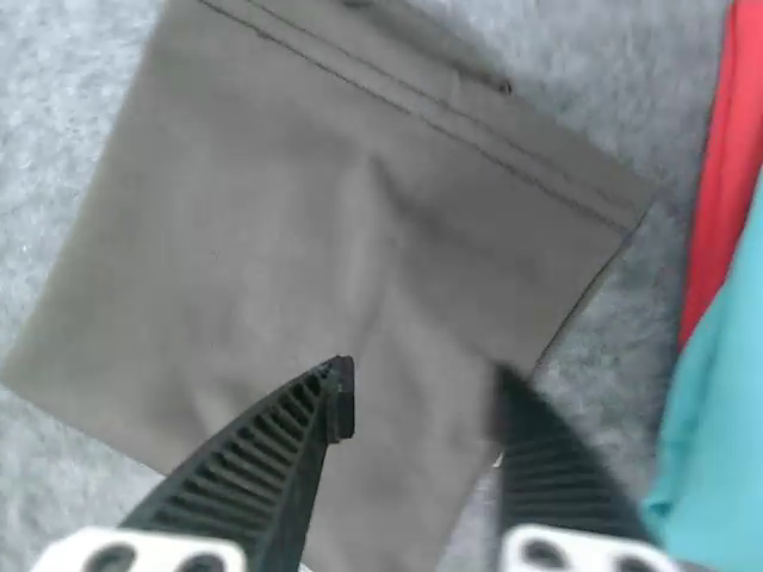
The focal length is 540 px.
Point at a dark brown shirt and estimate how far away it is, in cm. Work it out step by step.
Position in the image: (299, 238)
Opposite edges: (213, 432), (450, 31)
Size in the image = sqrt((450 - 213)^2 + (432 - 31)^2) = 466 px
True size: about 16.8 cm
Distance = focal length * true size / size in the image = 540 * 16.8 / 466 = 19.5 cm
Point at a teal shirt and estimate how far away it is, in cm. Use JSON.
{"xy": [715, 466], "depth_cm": 14.3}
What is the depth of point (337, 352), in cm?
19.7
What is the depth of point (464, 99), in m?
0.186
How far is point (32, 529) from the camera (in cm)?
21.4
